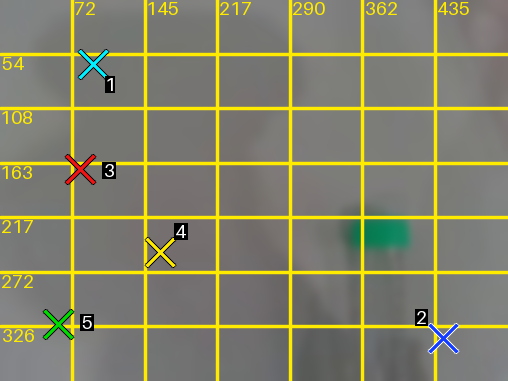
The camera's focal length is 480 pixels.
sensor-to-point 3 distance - 177 millimeters
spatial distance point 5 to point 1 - 95 millimeters
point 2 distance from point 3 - 161 millimeters
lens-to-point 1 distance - 182 millimeters
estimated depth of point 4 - 180 millimeters
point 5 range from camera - 170 millimeters
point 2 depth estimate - 204 millimeters
